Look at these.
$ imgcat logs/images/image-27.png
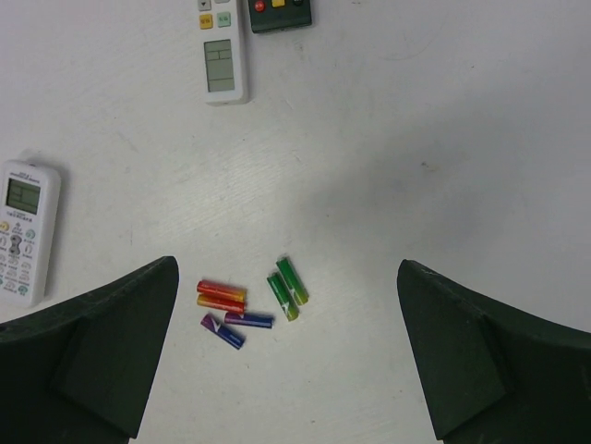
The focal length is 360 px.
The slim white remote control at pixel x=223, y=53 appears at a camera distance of 10.9 in.
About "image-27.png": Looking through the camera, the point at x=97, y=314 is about 3.5 in away.
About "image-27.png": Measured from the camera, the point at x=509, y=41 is 10.6 in away.
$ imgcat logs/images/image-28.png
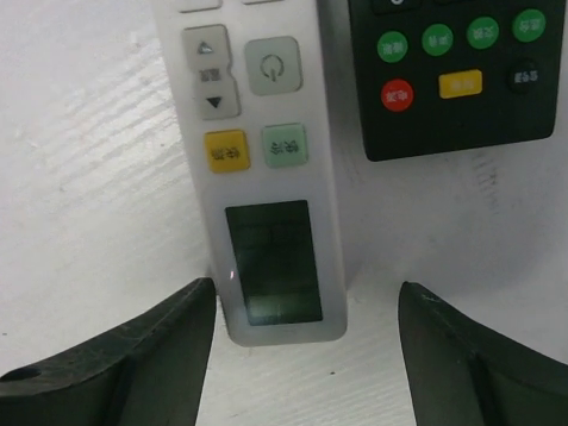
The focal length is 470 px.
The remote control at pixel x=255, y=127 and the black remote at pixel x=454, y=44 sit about 1.9 in from each other.
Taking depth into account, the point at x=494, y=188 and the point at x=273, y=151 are 2.6 in apart.
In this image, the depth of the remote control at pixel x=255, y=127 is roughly 4.4 in.
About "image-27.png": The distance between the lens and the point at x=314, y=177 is 11.9 in.
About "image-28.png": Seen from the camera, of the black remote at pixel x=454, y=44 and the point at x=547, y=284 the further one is the point at x=547, y=284.
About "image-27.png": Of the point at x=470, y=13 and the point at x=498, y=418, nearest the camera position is the point at x=498, y=418.
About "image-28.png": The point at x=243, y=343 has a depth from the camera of 5.4 in.
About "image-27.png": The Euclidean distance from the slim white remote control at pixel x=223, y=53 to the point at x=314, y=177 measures 4.7 in.
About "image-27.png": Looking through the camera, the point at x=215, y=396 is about 13.6 in away.
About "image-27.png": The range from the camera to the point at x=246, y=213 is 12.3 in.
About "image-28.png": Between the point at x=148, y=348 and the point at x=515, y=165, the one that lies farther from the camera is the point at x=515, y=165.
